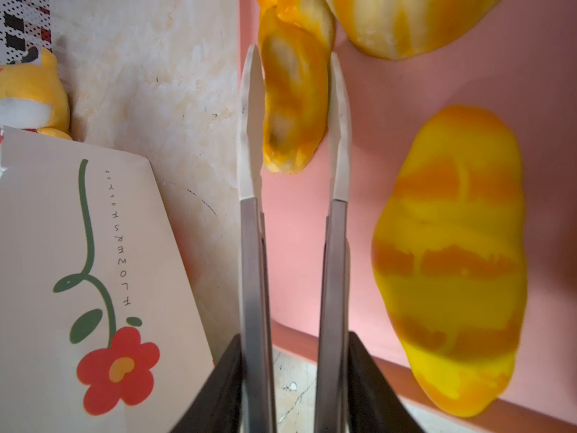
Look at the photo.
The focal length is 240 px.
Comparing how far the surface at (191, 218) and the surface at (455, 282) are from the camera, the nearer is the surface at (455, 282).
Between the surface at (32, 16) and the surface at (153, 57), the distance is 0.405 meters.
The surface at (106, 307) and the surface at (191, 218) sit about 0.101 meters from each other.
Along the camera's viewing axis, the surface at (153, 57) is 0.255 meters out.
